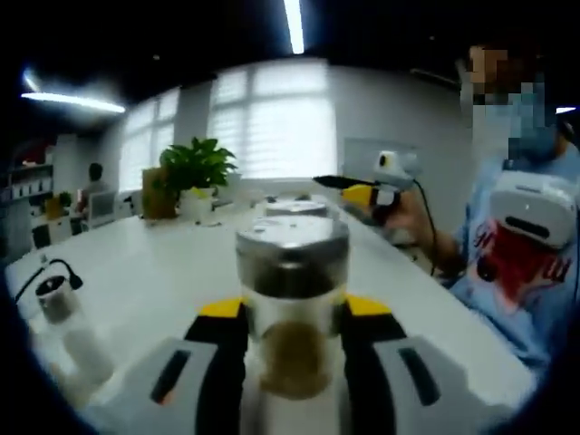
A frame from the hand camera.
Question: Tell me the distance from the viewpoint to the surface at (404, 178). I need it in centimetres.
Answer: 30.6 centimetres

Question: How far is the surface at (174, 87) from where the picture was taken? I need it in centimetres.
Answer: 218.5 centimetres

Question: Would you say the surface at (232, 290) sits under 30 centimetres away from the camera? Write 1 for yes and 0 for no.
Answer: 1

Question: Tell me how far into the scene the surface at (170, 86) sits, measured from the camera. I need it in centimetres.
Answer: 218.6 centimetres

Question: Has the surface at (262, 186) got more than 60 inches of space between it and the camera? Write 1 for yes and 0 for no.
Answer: 1

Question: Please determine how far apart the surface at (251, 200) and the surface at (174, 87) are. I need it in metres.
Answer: 3.024 metres

